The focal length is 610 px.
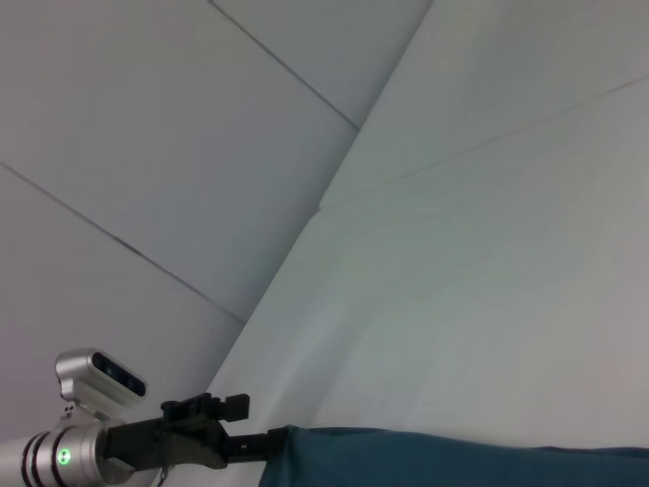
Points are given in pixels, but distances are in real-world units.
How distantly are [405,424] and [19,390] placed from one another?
0.627 meters

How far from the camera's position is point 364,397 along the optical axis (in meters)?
0.554

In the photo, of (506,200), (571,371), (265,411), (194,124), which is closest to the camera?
(571,371)

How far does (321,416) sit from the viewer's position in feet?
1.950

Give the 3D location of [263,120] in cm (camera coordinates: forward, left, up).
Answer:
(109.4, 11.9, 22.4)

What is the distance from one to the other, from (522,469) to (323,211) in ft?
2.341

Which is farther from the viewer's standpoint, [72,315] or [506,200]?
[72,315]

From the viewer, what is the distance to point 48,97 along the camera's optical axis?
3.022 feet

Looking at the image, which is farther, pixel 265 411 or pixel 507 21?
pixel 507 21

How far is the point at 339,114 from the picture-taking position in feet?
3.859

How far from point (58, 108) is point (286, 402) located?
1.895 feet

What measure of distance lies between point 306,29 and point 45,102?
482 millimetres

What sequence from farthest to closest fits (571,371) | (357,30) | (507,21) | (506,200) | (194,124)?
(357,30) > (194,124) > (507,21) > (506,200) > (571,371)

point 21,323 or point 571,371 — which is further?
point 21,323

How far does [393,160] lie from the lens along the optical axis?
892 millimetres

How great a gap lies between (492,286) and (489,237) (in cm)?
6.6

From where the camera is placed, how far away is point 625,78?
53.6 centimetres

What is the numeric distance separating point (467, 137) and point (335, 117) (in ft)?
1.583

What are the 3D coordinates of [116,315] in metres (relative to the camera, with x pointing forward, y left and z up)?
(0.941, 0.325, -0.105)

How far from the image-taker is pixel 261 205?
42.43 inches

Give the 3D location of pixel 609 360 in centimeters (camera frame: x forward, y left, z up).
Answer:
(36.3, -16.4, -6.7)

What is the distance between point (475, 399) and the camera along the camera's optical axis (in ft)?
1.428

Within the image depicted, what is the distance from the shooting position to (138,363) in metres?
0.948
